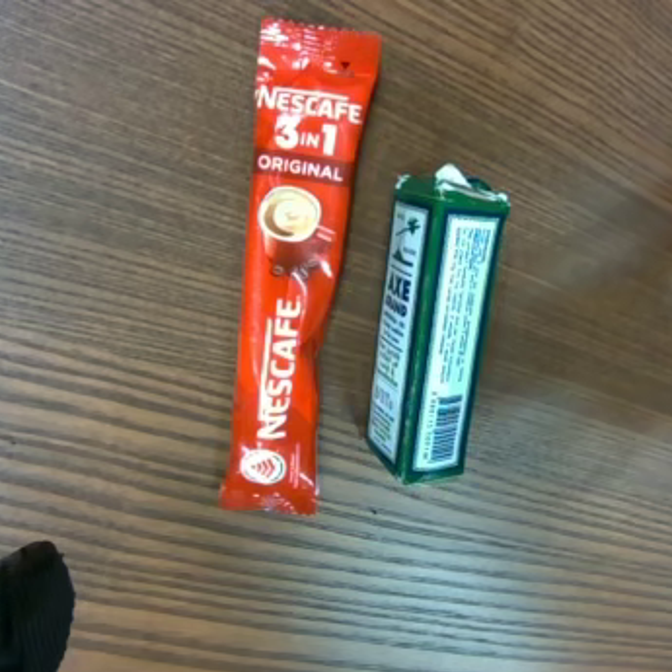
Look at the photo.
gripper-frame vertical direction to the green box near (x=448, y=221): Up
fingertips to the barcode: 11.7 cm
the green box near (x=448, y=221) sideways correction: 1.8 cm to the right
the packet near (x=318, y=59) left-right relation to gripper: Left
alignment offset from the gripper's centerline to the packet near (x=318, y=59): 2.0 cm to the left and 6.8 cm up
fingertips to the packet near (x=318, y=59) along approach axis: 12.8 cm
